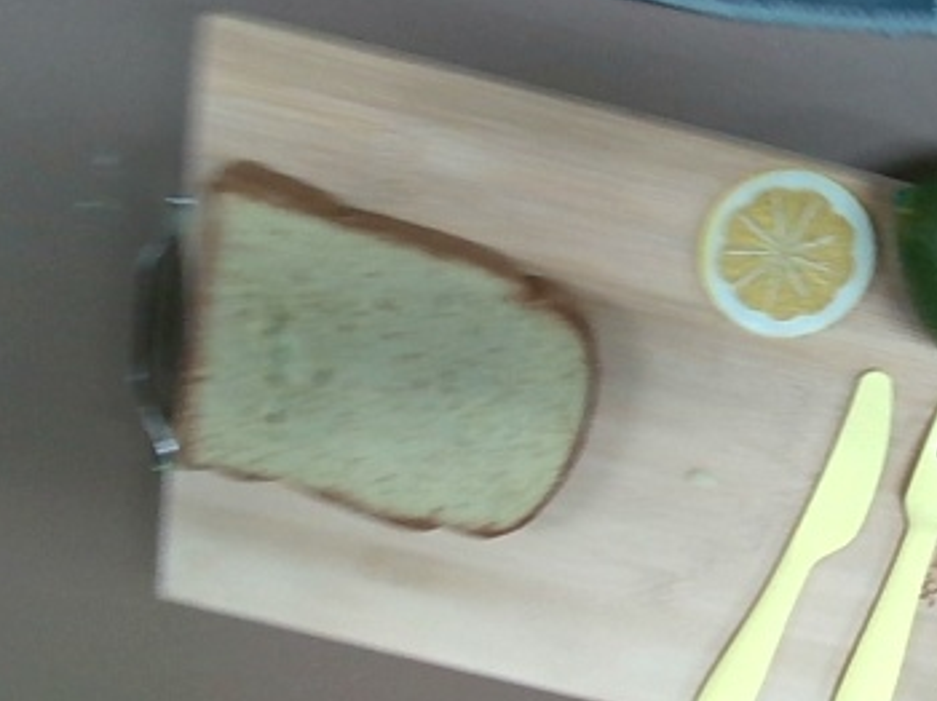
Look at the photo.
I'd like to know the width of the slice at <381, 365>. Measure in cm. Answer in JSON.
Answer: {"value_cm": 14.3}
